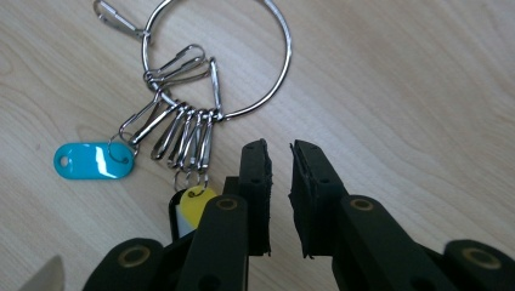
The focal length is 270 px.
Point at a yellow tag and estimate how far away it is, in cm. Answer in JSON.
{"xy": [193, 200], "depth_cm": 14.7}
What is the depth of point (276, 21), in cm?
16.2
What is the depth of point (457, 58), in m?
0.165
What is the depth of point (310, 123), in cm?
16.2
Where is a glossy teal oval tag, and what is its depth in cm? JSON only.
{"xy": [84, 161], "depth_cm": 15.0}
